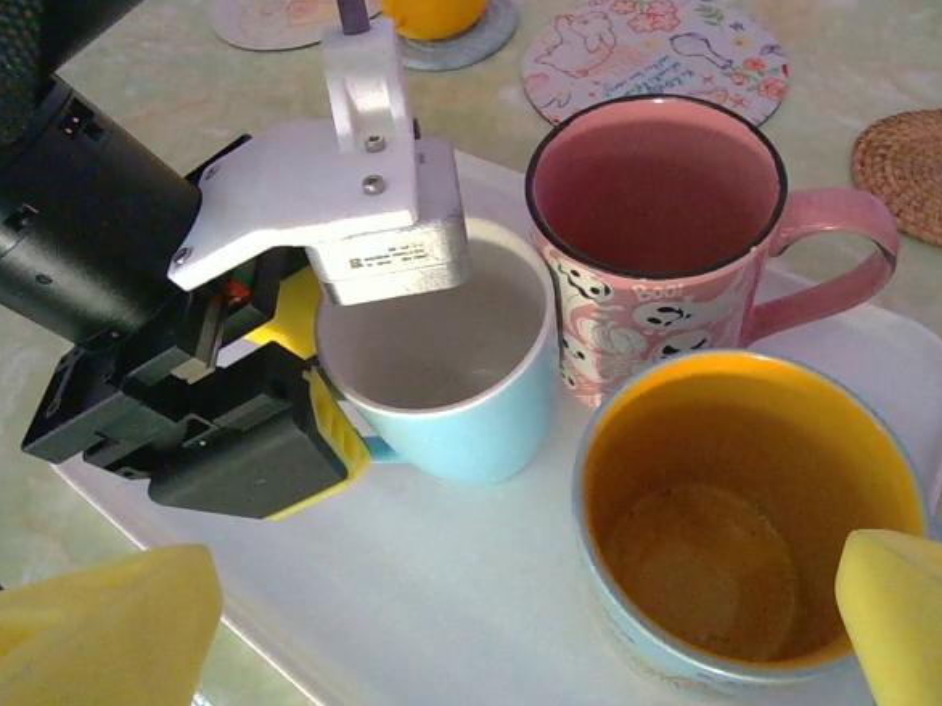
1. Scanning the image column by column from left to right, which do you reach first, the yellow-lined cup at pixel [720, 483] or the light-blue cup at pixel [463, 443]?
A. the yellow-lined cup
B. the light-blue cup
B.
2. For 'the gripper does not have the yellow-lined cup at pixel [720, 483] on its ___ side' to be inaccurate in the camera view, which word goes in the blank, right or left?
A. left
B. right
B.
